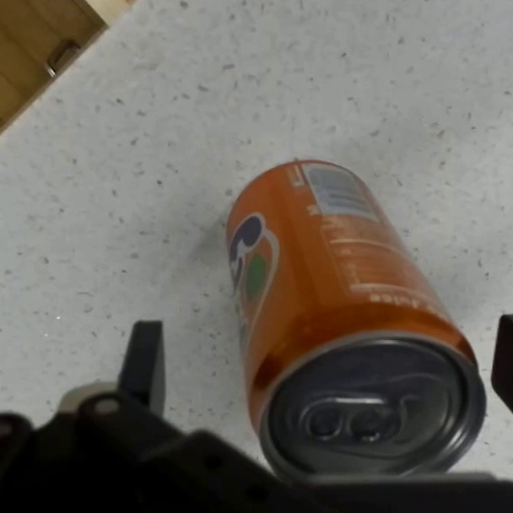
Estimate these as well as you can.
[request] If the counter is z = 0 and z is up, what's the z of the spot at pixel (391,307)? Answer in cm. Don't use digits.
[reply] Ten centimetres
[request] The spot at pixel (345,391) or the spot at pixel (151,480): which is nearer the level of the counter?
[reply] The spot at pixel (345,391)
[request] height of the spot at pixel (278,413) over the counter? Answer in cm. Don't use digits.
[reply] Ten centimetres
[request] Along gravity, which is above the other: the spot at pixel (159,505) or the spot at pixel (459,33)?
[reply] The spot at pixel (159,505)
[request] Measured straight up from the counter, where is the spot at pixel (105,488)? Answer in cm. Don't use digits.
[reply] Thirteen centimetres
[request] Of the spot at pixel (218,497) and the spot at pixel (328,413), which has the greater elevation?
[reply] The spot at pixel (218,497)
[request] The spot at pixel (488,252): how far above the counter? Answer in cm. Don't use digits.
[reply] Zero centimetres
